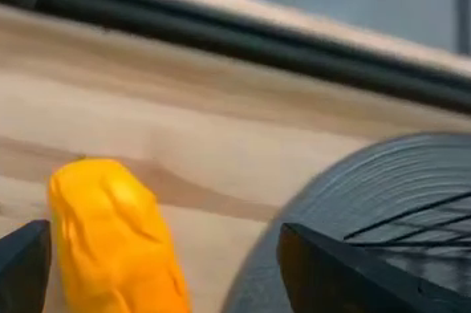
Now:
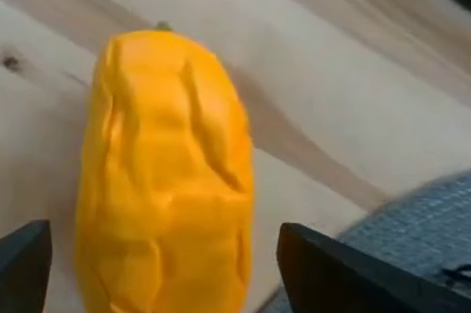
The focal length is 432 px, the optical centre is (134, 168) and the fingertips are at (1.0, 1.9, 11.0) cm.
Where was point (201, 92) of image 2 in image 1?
[115, 191]
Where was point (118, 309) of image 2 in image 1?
out of view
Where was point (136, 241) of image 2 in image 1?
[105, 292]
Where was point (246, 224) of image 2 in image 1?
[171, 261]
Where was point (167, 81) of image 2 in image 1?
[92, 191]
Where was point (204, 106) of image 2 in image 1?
[120, 199]
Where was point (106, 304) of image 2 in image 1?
out of view
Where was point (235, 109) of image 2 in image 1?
[141, 192]
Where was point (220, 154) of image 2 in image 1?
[139, 224]
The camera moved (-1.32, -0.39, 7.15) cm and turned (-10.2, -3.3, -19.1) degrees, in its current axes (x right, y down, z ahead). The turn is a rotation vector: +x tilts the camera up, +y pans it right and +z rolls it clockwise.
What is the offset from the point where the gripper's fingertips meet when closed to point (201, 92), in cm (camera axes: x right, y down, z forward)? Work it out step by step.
Same point in image 1: (115, 191)
Lens distortion: small
With the camera's turn undone = (115, 191) rotated by (10.2, 3.3, 19.1) degrees = (146, 112)
Shift in x = 146 - 201 = -55 px
Pixels from centre = 146 - 134 = 12 px
Depth = (focal length × move right - pixels from centre × move ahead) / shift = (432 × (-1.32) - 12 × 7.15) / (-55) = (-570.24 - 85.8) / (-55) = -656.04 / (-55) = 11.9 cm
Right of the camera = (x - centre x) × depth / focal length = (201 - 134) × 11.9 / 432 = 1.8 cm
Down from the camera = (y - centre y) × depth / focal length = (92 - 168) × 11.9 / 432 = -2.1 cm
Offset = (right, down, depth) - fingertips = (1.8, -2.1, 11.9) - (1.0, 1.9, 11.0) = (0.8, -4.0, 0.9) cm
If I closed now, would that point be between the fingertips? no
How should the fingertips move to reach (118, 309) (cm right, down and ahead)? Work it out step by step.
Same point in image 1: out of view, so can't triangulate
Depth by eye ≈ 11.8 cm
Right of the camera = (x - centre x) × depth / focal length = (118 - 134) × 11.8 / 432 = -0.4 cm
Down from the camera = (y - centre y) × depth / focal length = (309 - 168) × 11.8 / 432 = 3.9 cm
Offset = (right, down, depth) - fingertips = (-0.4, 3.9, 11.8) - (1.0, 1.9, 11.0) = (-1.4, 2.0, 0.8) cm
If I closed now, would that point be between the fingertips? no
